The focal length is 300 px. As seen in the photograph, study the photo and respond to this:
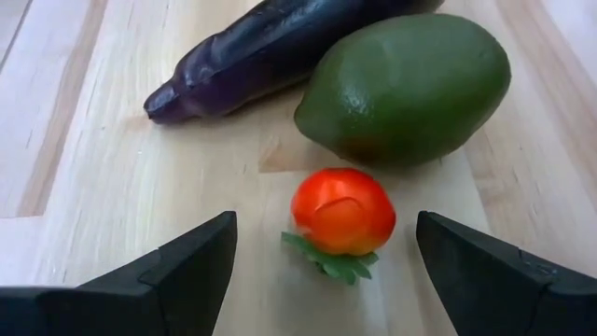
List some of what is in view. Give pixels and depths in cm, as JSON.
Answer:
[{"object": "green fruit", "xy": [407, 86], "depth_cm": 9.0}, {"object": "tabletop", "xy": [112, 197], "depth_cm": 12.3}, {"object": "eggplant", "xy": [270, 51], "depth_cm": 12.2}, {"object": "small red tomato", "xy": [341, 211], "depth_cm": 8.9}]

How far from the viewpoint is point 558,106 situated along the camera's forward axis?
14.0 cm

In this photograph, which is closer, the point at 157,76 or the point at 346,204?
the point at 346,204

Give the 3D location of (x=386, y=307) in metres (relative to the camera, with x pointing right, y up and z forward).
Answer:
(0.030, -0.048, 0.105)

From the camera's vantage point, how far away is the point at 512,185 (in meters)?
0.124

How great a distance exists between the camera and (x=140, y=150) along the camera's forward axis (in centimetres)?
13.2

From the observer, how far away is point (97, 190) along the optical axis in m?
0.125

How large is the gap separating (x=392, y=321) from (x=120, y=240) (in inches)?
4.13

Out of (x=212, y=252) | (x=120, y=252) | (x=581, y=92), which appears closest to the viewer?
(x=212, y=252)

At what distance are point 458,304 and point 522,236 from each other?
0.054 m

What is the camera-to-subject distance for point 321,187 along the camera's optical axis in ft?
0.313

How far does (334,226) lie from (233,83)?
0.073m

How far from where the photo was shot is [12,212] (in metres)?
0.121

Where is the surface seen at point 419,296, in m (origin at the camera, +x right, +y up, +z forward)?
(0.042, -0.045, 0.107)

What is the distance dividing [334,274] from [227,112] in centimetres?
8.3

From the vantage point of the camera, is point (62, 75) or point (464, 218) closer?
point (464, 218)

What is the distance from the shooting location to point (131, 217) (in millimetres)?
120

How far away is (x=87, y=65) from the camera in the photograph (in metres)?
0.153
